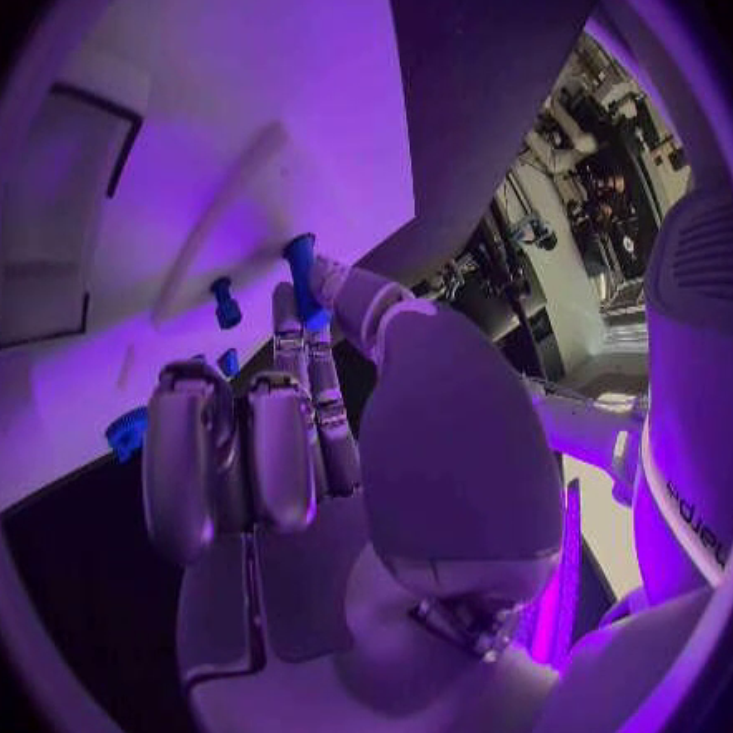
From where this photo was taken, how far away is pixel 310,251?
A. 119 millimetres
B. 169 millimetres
A
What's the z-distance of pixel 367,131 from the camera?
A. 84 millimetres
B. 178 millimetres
A
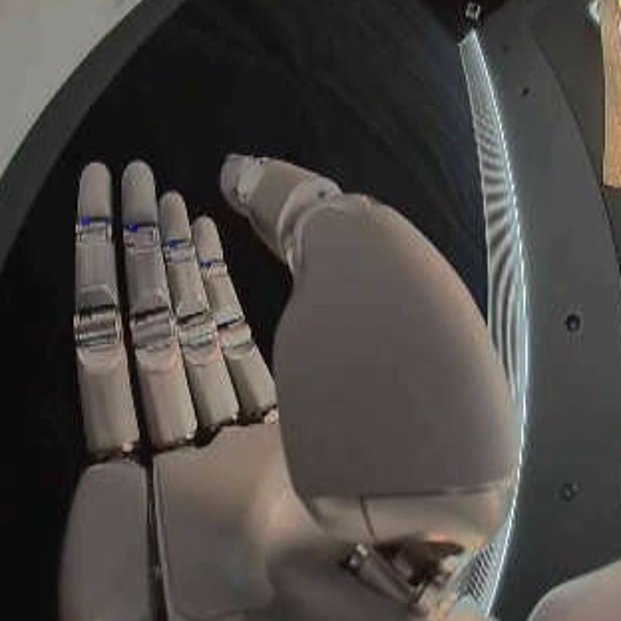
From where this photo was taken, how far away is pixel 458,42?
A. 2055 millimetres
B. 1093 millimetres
A
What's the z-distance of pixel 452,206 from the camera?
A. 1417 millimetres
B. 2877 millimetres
A
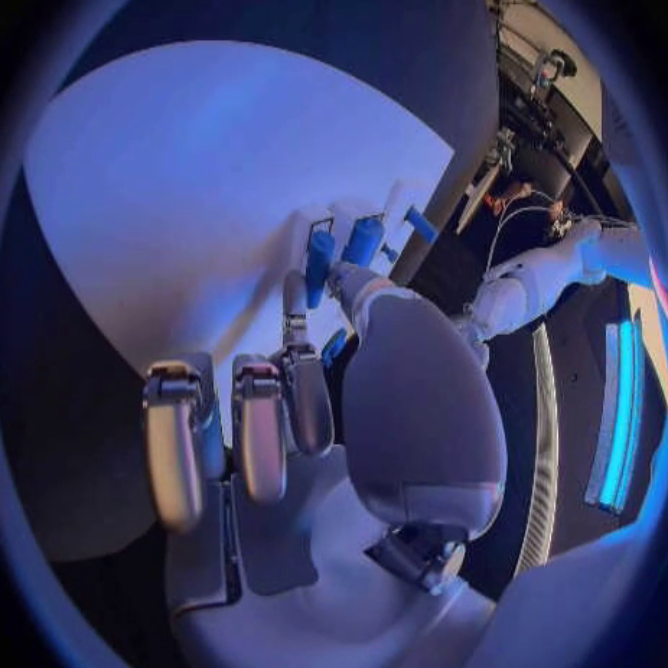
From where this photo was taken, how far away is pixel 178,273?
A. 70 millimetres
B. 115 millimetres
A
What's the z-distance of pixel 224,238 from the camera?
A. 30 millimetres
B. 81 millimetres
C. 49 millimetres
B
